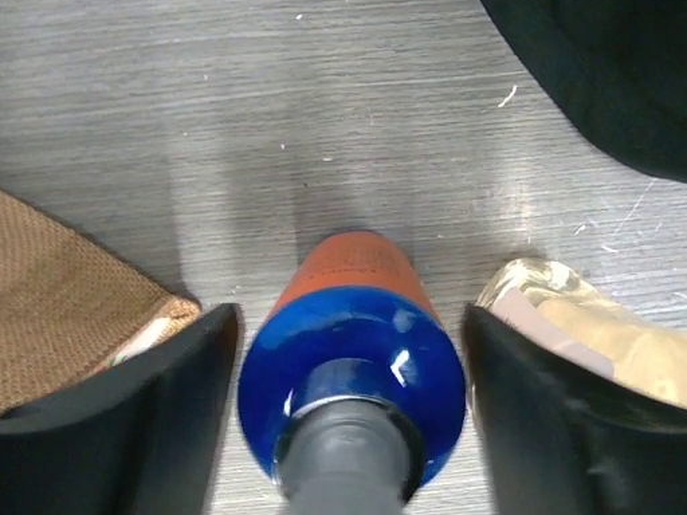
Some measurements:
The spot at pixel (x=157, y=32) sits 0.235 meters from the camera.
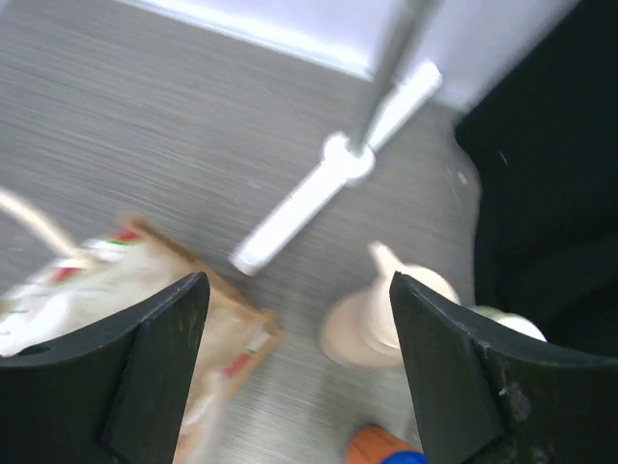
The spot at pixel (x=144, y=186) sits 0.459 meters from the camera.
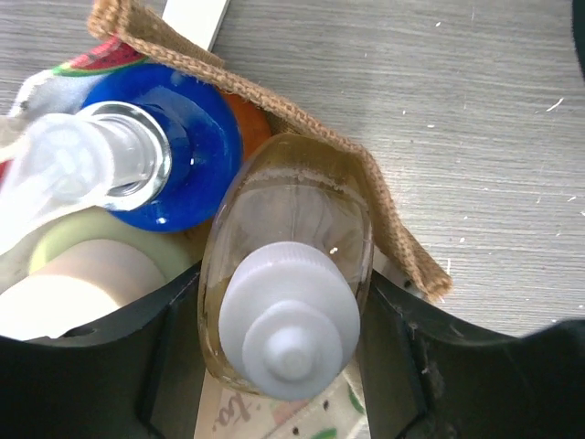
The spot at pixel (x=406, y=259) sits 0.123 meters from the camera.
